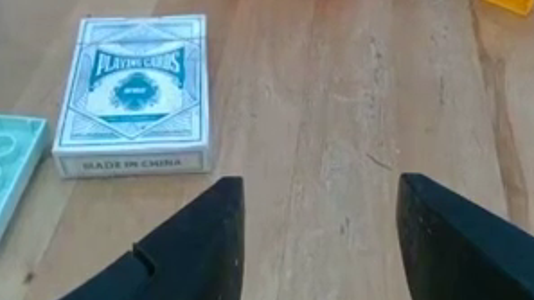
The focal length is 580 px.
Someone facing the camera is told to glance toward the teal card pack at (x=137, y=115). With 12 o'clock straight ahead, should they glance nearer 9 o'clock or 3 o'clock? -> 3 o'clock.
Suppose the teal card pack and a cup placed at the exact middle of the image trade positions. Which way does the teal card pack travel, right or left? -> Right.
